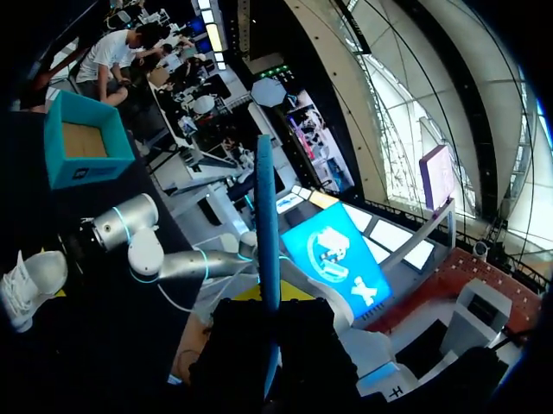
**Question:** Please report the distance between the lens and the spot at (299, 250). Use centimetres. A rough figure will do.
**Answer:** Somewhere near 159 cm.

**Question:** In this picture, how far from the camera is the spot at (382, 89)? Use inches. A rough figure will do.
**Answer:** The camera is 150 in from the spot at (382, 89).

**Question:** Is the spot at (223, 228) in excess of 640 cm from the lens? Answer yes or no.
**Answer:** No

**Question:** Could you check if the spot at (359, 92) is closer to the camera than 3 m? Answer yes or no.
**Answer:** No

